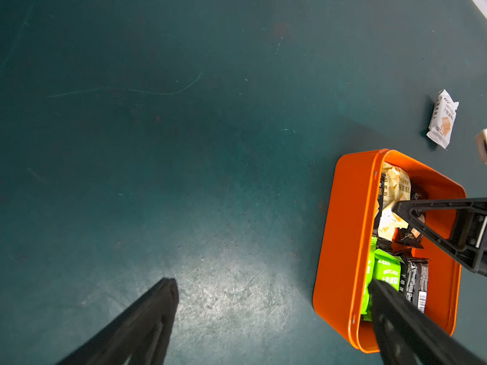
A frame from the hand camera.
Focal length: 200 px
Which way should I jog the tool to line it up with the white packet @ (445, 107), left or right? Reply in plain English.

The white packet @ (445, 107)? right.

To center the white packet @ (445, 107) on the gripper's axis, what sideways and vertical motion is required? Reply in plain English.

The in-plane displacement from the gripper axis to the white packet @ (445, 107) amounts to 281 millimetres to the right and 34 millimetres up.

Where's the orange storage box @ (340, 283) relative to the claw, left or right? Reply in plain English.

That's right.

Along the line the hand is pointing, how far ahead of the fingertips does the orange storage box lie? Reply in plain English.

Approx. 71 millimetres.

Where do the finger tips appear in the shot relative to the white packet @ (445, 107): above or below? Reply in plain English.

The finger tips appear below the white packet @ (445, 107) in the shot.

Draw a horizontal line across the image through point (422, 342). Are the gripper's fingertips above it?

Yes.

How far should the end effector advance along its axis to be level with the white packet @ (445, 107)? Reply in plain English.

285 millimetres or so.

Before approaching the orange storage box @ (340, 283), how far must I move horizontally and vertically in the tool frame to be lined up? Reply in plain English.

You'd move 64 millimetres to the right and 87 millimetres down.

